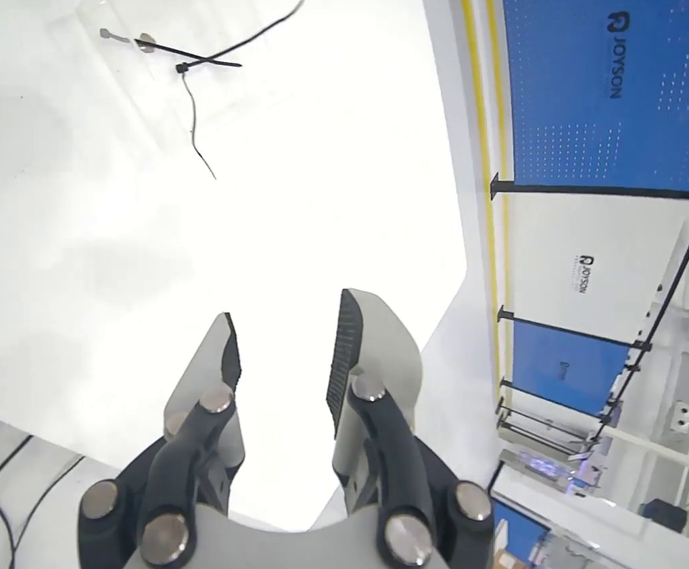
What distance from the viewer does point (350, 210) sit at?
0.401 m

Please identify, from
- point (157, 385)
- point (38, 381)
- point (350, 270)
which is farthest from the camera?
point (350, 270)

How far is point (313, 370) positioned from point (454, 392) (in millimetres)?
2762

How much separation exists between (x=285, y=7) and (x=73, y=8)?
6.90 inches

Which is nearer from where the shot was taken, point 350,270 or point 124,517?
point 124,517

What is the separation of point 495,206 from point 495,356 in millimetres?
1807

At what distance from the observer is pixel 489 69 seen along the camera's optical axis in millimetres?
1921

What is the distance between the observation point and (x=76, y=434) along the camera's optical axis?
212 mm

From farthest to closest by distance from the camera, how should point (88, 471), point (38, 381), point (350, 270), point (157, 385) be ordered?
1. point (88, 471)
2. point (350, 270)
3. point (157, 385)
4. point (38, 381)

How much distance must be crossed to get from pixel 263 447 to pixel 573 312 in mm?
3147

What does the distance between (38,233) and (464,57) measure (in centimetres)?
213.1

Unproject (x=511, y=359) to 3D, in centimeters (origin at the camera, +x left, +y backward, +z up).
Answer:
(-184.8, -377.3, -87.1)

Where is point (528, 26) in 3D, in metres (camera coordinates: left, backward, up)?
(-0.902, -1.628, 1.260)

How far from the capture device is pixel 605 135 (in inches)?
70.17

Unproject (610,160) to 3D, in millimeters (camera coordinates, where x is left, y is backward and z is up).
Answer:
(-1444, -1855, 667)

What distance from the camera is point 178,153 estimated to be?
23.7 cm

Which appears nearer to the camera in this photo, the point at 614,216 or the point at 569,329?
the point at 614,216

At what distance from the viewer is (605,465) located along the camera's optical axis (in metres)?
4.186

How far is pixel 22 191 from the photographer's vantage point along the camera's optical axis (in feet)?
0.551

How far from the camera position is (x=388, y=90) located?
406 millimetres

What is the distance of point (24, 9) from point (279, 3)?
197mm

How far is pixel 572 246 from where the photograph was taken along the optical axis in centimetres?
239.5

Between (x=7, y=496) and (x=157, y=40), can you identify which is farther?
(x=7, y=496)
